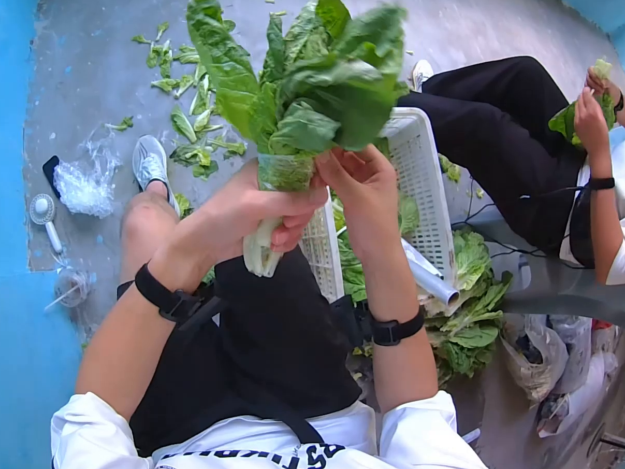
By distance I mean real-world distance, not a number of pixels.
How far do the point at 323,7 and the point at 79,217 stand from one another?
0.946m

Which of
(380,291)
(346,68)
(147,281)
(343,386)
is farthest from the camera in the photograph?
(343,386)

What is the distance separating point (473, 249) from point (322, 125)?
0.827 metres

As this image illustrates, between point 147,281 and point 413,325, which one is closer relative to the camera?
point 147,281

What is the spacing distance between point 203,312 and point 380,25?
12.87 inches

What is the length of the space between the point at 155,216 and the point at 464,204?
1182 mm

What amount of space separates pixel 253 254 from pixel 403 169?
808 millimetres

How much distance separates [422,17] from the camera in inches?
47.83

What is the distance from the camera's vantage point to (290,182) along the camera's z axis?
0.265 m

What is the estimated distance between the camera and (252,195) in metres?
0.254

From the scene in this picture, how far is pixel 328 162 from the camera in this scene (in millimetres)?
281

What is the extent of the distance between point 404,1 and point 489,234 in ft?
3.796

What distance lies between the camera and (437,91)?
1020 mm

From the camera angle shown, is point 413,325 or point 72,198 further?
point 72,198

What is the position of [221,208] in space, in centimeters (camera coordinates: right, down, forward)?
(-7.6, -2.2, 25.9)

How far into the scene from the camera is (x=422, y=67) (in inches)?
44.11

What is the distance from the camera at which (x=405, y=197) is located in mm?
977

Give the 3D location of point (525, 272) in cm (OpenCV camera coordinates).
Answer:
(104.2, 20.1, 129.0)

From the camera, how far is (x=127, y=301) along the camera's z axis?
0.270 meters

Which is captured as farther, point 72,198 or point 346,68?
point 72,198

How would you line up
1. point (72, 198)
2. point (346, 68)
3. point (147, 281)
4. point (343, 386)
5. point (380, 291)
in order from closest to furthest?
point (346, 68) → point (147, 281) → point (380, 291) → point (343, 386) → point (72, 198)

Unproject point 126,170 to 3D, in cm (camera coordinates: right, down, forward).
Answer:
(-58.5, -19.7, 86.7)

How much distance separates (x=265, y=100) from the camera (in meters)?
0.235
